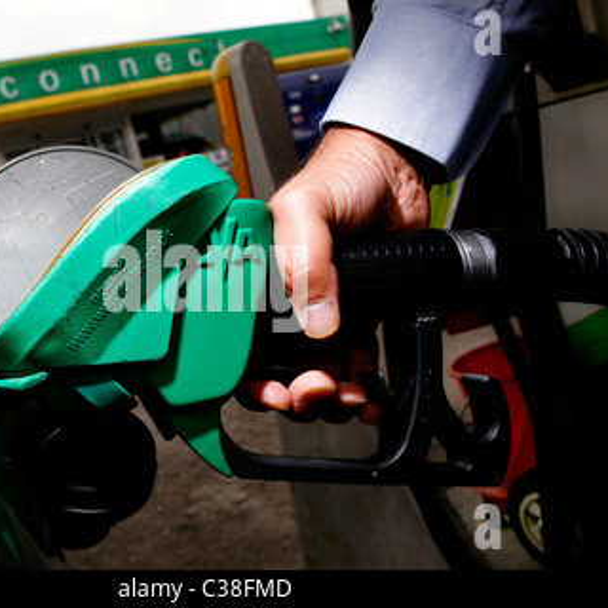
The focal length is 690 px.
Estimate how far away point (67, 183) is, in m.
0.422
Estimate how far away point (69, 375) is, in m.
0.355
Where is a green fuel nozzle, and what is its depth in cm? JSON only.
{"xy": [152, 297], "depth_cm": 35.7}
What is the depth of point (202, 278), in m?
0.370
